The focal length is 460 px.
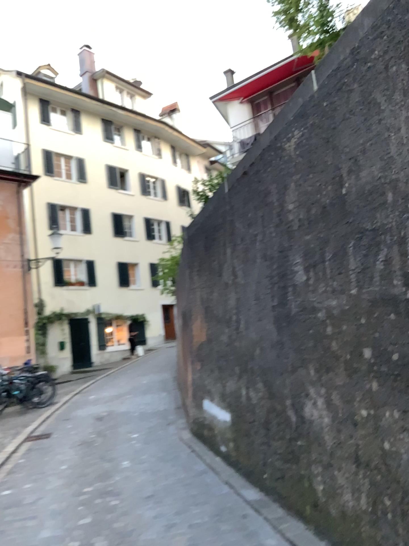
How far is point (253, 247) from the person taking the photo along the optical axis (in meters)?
3.94

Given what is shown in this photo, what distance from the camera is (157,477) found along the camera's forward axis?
4441mm

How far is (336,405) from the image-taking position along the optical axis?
269 centimetres

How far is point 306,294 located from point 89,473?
3180 millimetres

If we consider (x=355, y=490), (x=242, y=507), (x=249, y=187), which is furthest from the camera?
(x=249, y=187)

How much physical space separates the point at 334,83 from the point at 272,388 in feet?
7.19

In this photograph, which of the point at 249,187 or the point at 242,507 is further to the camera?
the point at 249,187

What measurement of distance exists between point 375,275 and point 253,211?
5.70ft

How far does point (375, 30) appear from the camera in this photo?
2422mm

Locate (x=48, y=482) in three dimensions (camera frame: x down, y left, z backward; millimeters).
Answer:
(2177, 1567, -4645)

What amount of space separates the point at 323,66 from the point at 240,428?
3.03 m

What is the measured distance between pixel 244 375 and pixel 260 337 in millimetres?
486

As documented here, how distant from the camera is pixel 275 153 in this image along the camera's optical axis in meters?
3.63

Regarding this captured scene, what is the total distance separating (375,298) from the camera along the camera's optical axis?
2.40 metres

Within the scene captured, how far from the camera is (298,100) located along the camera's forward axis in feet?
10.6

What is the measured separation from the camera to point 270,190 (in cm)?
368

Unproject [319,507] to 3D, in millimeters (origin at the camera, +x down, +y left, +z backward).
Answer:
(1482, -716, -2826)

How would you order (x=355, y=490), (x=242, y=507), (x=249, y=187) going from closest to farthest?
(x=355, y=490) → (x=242, y=507) → (x=249, y=187)

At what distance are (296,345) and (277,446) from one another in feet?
2.70

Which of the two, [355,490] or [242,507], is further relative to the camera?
[242,507]

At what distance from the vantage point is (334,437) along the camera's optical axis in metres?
2.69

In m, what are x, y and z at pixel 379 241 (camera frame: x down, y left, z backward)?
(-0.14, -0.91, -2.38)
